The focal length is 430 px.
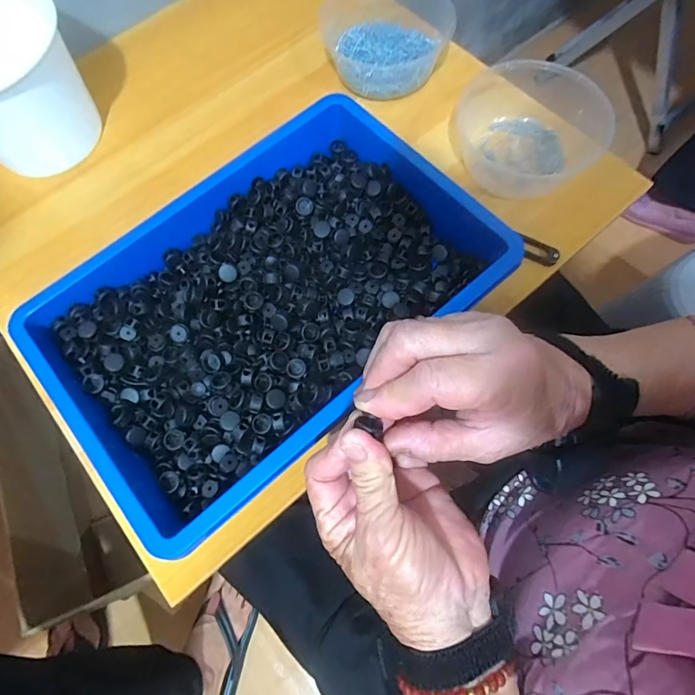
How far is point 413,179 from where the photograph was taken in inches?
15.67

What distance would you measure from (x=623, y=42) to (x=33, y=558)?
1.712 metres

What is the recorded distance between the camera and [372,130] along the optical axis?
15.98 inches

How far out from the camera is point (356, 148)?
17.30 inches

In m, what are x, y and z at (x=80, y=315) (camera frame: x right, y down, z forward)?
(-0.235, -0.028, 0.376)

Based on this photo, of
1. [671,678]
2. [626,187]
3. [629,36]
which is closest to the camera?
[671,678]

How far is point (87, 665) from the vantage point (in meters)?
0.511

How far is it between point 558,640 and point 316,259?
337mm

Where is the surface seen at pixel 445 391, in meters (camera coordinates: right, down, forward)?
(0.048, 0.022, 0.210)

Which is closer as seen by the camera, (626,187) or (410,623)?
(410,623)

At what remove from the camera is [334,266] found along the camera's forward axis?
15.73 inches

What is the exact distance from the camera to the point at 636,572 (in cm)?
24.9

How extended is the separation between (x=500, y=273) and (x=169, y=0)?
1.886 ft

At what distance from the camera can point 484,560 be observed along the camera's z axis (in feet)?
0.788

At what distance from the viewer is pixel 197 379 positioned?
0.362 meters

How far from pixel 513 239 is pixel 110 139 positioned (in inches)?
18.70

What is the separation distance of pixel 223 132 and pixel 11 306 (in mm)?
298

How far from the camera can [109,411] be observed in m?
0.354

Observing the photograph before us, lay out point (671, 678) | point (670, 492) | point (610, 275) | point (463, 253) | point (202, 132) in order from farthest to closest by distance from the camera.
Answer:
point (610, 275) → point (202, 132) → point (463, 253) → point (670, 492) → point (671, 678)

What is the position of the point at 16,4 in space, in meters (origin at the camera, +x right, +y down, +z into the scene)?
(-0.321, -0.333, 0.422)

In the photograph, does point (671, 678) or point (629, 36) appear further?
point (629, 36)

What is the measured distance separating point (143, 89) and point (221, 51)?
0.357 feet

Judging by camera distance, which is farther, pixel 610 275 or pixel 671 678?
pixel 610 275
